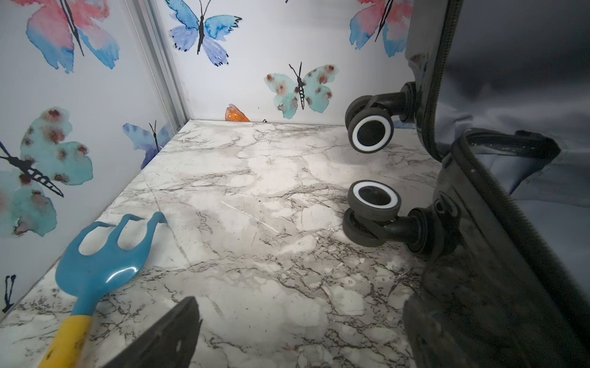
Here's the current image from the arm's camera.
hand lined up w/ the wheel at (371, 124) to within 4.6 cm?
Answer:
No.
In the eye-in-hand camera, how far vertically is the zipper track at (447, 29) from the gripper's approach line (centimeters)? Answer in a sentence.
Answer:
Aligning the fingers with the zipper track at (447, 29), as seen in the wrist camera, takes a vertical move of 11.6 cm up.
Which way, and how far, should the hand shift sideways to be centered on the zipper track at (447, 29) (centimeters)? Answer in a sentence.
Answer:
Measured left/right from the fingertips, the zipper track at (447, 29) sits 10.8 cm to the right.
How far is the wheel at (371, 124) from where the picture was taken (centimeters)? Answer in a sentence.
Answer:
From the viewpoint of this photo, the wheel at (371, 124) is 24.4 cm away.
